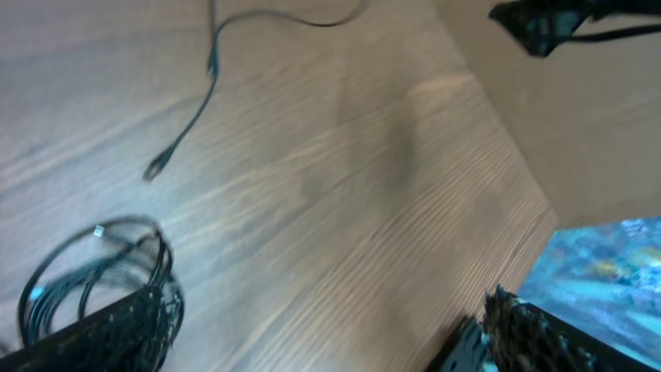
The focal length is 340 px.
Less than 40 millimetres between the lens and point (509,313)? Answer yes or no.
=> no
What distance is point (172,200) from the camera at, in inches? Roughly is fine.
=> 15 inches
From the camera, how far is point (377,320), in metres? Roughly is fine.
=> 0.46 metres
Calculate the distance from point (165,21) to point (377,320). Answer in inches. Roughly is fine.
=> 19 inches
